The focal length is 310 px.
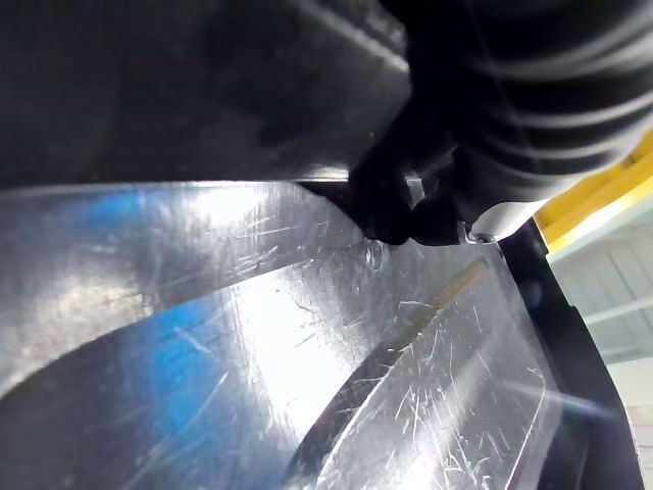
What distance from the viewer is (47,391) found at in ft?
0.248

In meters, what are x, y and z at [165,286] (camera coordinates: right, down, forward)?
(-0.044, 0.008, 0.082)

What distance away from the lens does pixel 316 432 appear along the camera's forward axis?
8.9 cm

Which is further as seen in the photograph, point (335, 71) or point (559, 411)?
point (559, 411)

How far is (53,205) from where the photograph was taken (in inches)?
3.45

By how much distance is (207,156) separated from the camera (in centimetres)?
9.2

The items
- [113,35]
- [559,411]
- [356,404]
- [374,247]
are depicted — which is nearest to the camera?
[113,35]

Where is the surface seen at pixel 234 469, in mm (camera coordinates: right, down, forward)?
(-26, 58, 84)

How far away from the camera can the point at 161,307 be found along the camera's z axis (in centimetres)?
8.1

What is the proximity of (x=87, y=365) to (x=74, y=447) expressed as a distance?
0.022 m

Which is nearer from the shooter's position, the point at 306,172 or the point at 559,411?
the point at 306,172

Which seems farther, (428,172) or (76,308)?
(428,172)

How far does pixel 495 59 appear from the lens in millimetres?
78

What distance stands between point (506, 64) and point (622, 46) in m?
0.034

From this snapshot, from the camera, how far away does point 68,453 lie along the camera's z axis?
0.261 ft

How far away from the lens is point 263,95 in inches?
3.42

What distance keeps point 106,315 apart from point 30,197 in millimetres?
38

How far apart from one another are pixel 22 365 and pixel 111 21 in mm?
81

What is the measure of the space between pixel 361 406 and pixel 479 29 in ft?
0.351

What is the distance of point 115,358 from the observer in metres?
0.080

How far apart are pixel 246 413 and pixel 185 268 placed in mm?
42

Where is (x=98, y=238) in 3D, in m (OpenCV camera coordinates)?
(-0.064, -0.004, 0.085)

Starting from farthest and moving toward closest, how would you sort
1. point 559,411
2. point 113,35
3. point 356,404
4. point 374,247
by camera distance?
1. point 559,411
2. point 374,247
3. point 356,404
4. point 113,35
